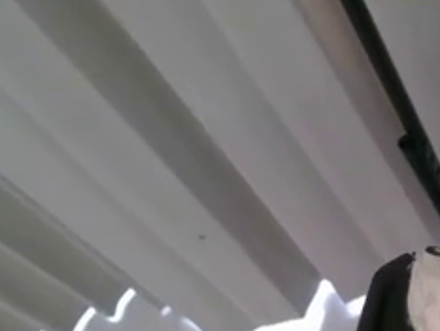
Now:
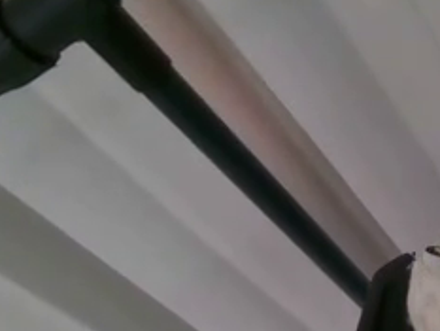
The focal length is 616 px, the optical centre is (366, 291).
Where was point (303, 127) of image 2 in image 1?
out of view
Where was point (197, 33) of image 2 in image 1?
out of view
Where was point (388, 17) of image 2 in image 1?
out of view
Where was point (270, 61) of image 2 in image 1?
out of view
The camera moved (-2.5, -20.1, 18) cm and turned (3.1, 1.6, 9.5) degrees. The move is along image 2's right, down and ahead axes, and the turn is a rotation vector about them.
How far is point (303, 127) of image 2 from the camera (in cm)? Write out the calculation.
Match in image 1: out of view, so can't triangulate
Depth ~ 82.2 cm
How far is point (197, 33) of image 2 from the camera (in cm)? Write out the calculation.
Match in image 1: out of view, so can't triangulate
Depth ~ 71.6 cm
